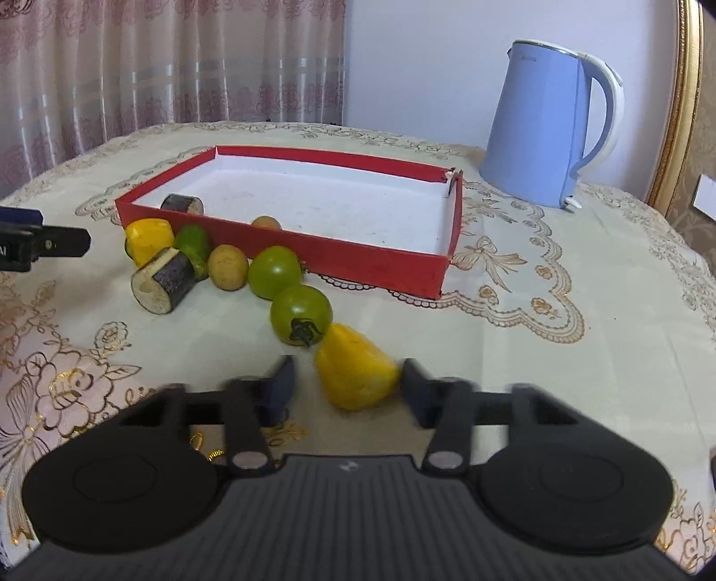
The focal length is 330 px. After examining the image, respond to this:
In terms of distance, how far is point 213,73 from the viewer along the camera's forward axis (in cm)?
92.2

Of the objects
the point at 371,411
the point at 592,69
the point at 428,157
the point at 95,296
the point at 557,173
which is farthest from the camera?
the point at 428,157

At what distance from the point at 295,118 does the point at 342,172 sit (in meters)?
1.08

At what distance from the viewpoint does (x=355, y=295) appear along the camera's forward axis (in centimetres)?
22.7

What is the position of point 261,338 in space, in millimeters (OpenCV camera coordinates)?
(-51, 33, 191)

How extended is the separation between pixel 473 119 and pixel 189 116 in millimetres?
1017

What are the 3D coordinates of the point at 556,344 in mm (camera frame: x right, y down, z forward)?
(144, 43, 195)

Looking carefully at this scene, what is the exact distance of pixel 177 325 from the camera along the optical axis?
0.631 ft

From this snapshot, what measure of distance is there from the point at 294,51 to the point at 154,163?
966 millimetres

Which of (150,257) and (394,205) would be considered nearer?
(150,257)

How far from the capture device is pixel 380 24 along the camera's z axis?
1033 millimetres

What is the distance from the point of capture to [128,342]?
0.17 meters

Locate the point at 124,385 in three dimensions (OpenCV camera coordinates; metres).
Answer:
(-0.119, 0.055, 0.143)

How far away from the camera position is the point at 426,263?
208 mm

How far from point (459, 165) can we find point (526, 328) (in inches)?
14.60

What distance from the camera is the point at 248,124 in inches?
26.85

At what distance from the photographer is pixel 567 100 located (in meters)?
0.32

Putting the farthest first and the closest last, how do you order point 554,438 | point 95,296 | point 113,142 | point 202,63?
point 202,63 → point 113,142 → point 95,296 → point 554,438

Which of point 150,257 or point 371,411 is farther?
point 150,257

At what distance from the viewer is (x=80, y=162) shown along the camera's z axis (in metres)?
0.53

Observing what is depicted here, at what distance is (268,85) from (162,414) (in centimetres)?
133.0

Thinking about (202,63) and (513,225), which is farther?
(202,63)

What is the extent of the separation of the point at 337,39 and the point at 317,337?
1446mm
